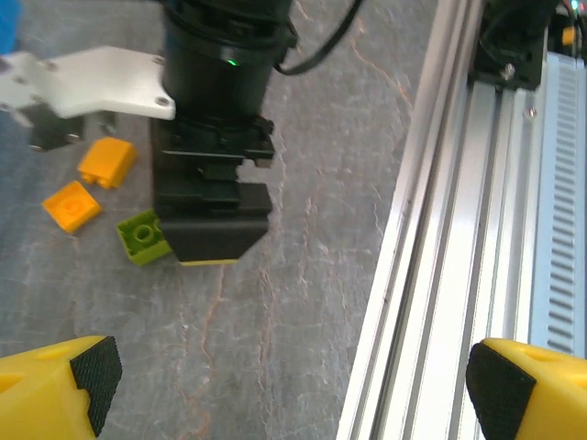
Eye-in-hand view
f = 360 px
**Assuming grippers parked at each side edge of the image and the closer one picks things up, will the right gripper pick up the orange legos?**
No.

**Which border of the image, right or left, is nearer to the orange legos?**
Left.

